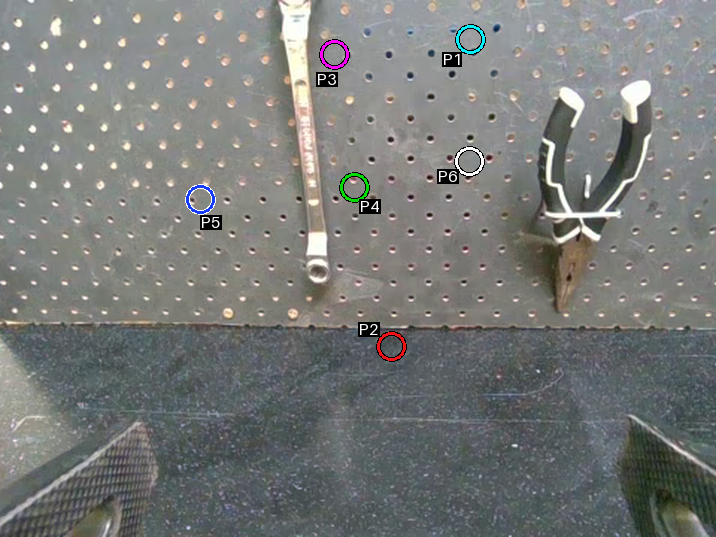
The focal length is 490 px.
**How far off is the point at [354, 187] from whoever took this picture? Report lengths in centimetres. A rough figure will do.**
33

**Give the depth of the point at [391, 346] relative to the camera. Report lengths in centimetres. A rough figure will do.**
36

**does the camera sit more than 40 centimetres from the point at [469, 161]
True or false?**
false

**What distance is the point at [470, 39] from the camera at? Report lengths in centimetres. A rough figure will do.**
29

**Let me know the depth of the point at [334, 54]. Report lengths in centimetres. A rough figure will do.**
30

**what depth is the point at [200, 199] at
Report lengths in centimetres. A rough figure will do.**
35

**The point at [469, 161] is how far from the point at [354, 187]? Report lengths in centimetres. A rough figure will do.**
8

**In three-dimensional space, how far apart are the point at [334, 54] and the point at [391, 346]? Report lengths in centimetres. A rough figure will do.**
20

